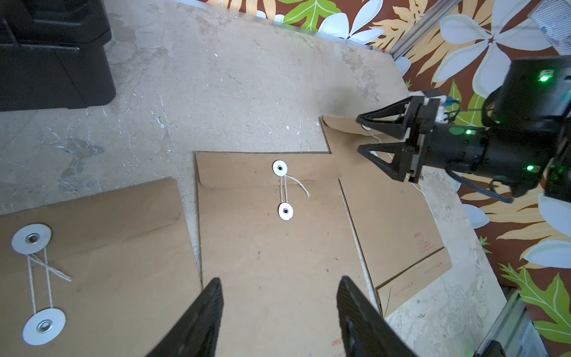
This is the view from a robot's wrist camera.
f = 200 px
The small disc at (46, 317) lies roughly 22.0 cm from the fingertips.
